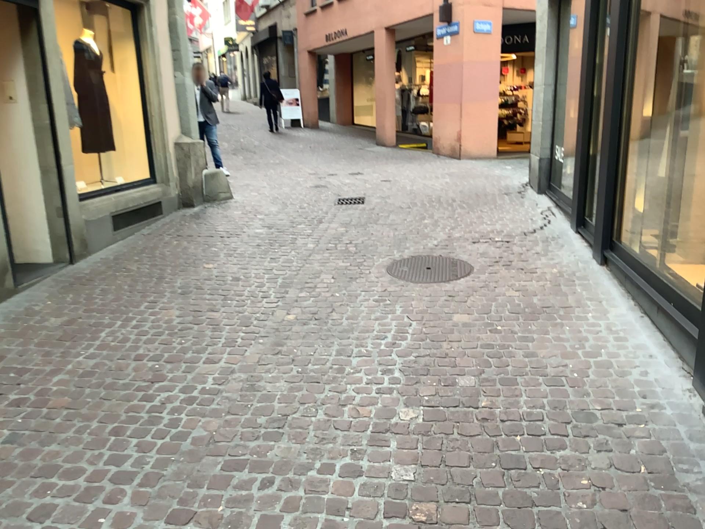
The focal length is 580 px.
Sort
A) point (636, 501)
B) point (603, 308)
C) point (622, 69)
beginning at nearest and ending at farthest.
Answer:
point (636, 501)
point (603, 308)
point (622, 69)

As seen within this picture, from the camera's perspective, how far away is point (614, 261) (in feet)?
14.3

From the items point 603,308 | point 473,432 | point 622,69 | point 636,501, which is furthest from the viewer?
point 622,69

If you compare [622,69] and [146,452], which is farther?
[622,69]

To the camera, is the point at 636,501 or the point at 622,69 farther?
the point at 622,69

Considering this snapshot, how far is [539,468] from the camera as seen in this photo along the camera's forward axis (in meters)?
2.29

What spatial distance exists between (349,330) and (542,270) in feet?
5.79

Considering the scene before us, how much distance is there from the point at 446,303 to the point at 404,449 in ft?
5.50

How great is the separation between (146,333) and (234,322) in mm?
560

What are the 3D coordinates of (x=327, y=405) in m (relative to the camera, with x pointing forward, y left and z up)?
(2.85, 0.09, -0.69)

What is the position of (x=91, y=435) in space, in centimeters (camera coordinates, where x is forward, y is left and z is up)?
(267, 117, -78)

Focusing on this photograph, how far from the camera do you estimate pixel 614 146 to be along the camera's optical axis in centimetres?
433

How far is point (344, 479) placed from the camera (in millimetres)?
2311

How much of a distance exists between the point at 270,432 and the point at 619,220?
122 inches

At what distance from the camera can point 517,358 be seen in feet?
10.4

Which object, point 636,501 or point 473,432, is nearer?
point 636,501

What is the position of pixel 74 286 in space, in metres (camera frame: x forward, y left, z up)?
(4.60, 2.15, -0.17)

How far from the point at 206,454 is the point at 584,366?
6.29 feet

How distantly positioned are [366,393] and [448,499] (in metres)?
0.84

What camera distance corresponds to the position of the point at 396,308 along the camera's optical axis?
3.98 m

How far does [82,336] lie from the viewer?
373cm

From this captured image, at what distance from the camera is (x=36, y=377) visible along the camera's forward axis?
127 inches

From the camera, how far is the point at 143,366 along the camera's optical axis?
3320 millimetres
